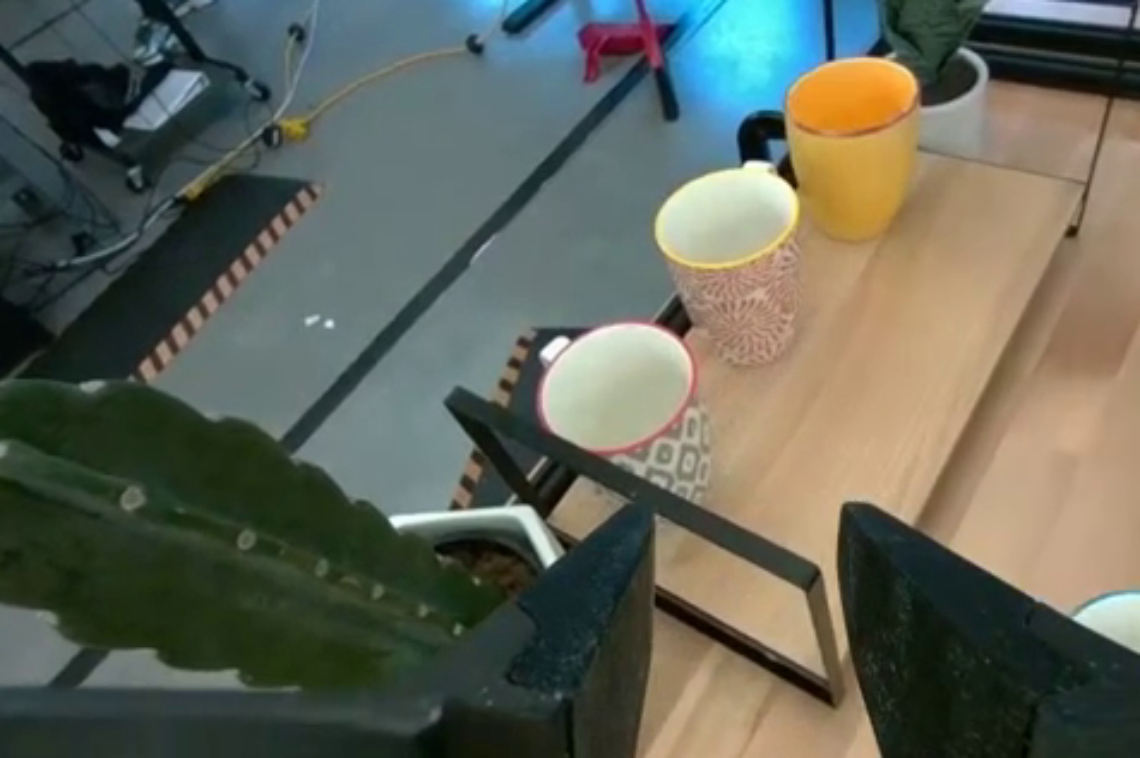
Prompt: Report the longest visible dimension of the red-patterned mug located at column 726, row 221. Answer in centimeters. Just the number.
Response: 12.5

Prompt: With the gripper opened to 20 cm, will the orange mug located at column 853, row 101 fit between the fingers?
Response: Yes

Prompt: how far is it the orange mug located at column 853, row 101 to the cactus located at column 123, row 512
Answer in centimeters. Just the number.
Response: 48.4

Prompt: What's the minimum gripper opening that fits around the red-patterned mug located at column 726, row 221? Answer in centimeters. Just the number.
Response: 7.7

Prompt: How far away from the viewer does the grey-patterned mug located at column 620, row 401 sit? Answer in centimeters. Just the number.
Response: 42.2

